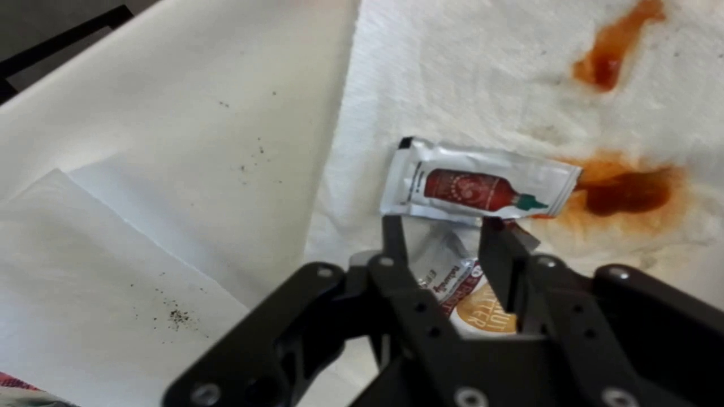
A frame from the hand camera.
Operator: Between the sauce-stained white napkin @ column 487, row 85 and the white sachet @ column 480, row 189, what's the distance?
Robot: Roughly 4.4 centimeters.
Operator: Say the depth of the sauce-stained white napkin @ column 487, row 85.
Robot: Somewhere near 14.8 centimeters.
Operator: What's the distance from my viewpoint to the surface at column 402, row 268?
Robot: The depth is 12.1 centimeters.
